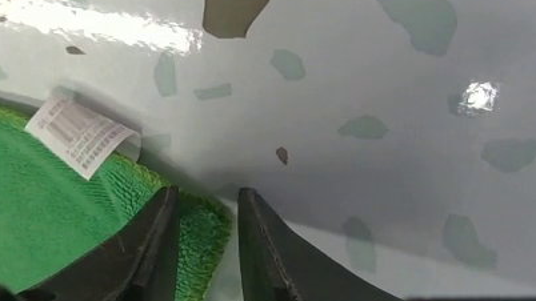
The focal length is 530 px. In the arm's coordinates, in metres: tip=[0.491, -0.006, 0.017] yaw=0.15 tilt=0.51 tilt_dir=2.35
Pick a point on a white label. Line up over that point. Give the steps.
White label: at (84, 133)
Going straight down, the gripper lands at: (213, 189)
Error right in the picture ~ -0.036 m
Error up in the picture ~ 0.017 m
Picture right, in the arm's axes = (cos(yaw), sin(yaw)) = (cos(0.15), sin(0.15)) = (0.989, 0.149)
Picture up, in the arm's axes = (-sin(yaw), cos(yaw)) = (-0.149, 0.989)
Move = error right * picture right + error up * picture up = -0.036 * (0.989, 0.149) + 0.017 * (-0.149, 0.989) = (-0.038, 0.011) m
Target = tip + move = (0.491, -0.006) + (-0.038, 0.011) = (0.453, 0.005) m
Distance to move = sqrt((-0.038)**2 + 0.011**2) = 0.040 m
Lined up already (within 0.02 m)? 0.040 >= 0.02, so no
